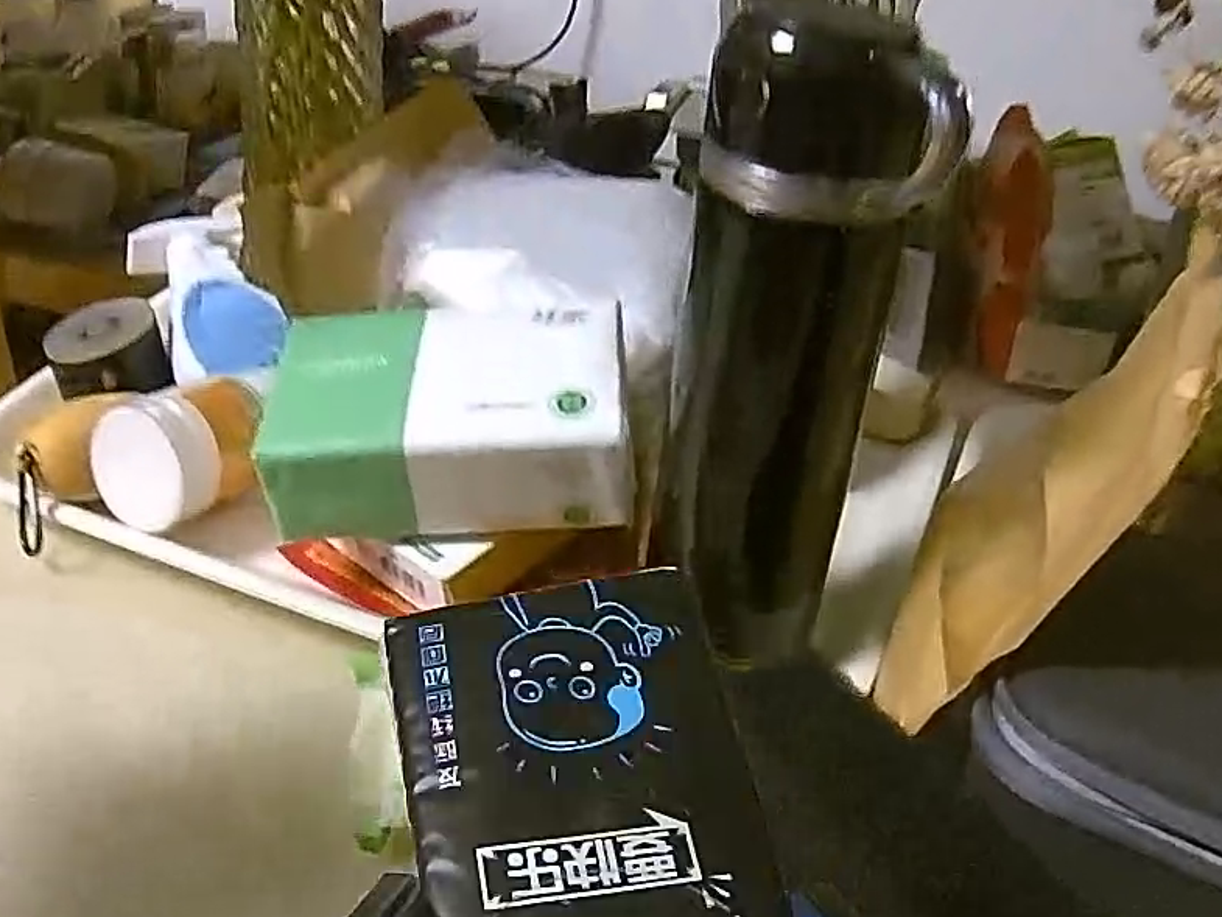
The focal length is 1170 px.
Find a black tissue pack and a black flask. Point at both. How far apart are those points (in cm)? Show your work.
Black tissue pack: at (590, 824), depth ≈ 13.1 cm
Black flask: at (793, 326), depth ≈ 33.0 cm
Offset across the image ≈ 12.2 cm
Depth offset = 33.0 - 13.1 = 19.9 cm
Straight-line distance = √(offset across the image² + depth offset²) = √(12.2² + 19.9²) = 23.3 cm
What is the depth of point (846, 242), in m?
0.308
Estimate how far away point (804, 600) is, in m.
0.403
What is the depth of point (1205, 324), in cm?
29.1
